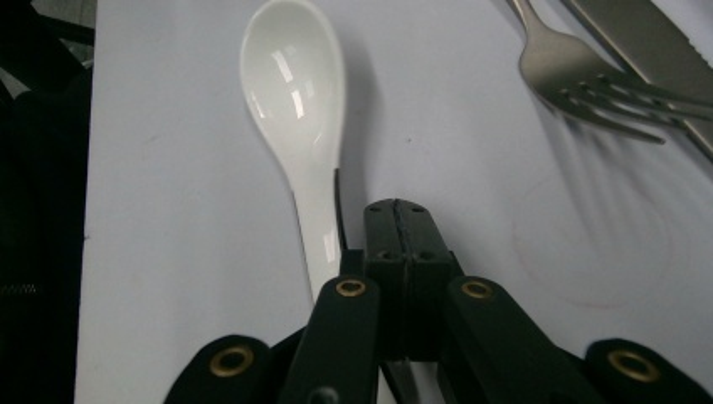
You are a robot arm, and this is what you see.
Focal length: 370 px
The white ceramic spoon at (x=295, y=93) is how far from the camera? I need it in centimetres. The depth is 10.8 cm.
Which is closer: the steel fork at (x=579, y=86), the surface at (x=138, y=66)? The steel fork at (x=579, y=86) is nearer the lens.
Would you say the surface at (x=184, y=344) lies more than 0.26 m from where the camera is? No
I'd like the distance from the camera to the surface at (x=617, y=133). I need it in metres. Around 0.108 m.
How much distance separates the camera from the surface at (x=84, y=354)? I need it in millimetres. It's 121 mm away.
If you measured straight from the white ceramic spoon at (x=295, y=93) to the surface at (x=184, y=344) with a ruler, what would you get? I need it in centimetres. The distance is about 8.6 cm.
